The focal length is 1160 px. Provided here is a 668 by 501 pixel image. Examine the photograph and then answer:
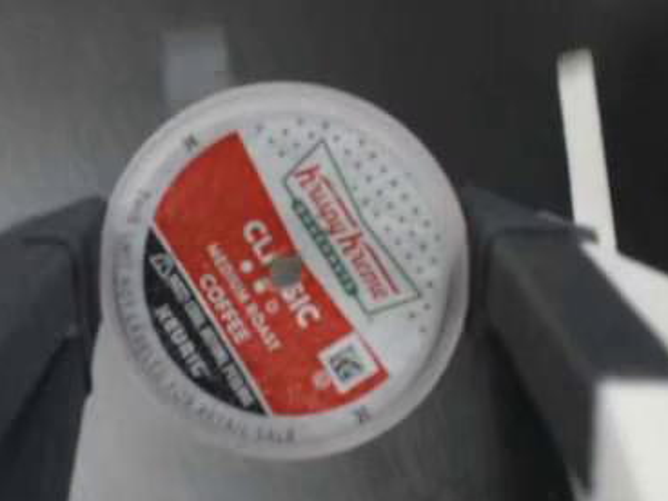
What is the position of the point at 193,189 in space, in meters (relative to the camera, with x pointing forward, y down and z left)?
(0.118, -0.006, 0.014)

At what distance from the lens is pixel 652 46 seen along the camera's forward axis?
314 mm

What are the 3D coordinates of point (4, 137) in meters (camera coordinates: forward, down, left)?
(0.331, -0.033, 0.096)

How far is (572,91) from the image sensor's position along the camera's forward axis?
311 mm

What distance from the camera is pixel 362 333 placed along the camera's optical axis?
0.118m

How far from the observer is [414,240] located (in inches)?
4.61

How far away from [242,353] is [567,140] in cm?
20.5

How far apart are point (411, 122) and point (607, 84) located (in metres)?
0.052

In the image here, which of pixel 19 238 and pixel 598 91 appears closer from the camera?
pixel 19 238

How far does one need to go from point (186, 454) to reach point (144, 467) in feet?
0.038

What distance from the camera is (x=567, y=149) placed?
0.306m

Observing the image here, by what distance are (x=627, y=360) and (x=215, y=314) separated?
0.053 metres

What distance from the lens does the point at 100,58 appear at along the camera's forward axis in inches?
13.18

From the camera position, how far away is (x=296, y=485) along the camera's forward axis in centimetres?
28.8

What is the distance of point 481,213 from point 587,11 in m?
0.222

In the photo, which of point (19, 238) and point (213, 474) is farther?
point (213, 474)

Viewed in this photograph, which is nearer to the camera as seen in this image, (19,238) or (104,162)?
(19,238)

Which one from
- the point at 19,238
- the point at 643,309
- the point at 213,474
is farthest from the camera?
the point at 213,474

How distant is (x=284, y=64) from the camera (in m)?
0.326

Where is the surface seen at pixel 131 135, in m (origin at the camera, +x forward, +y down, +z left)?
(0.325, -0.033, 0.057)

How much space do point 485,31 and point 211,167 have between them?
0.710ft

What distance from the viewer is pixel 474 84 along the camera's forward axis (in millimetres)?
316

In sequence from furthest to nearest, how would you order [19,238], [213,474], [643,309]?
[213,474] → [19,238] → [643,309]
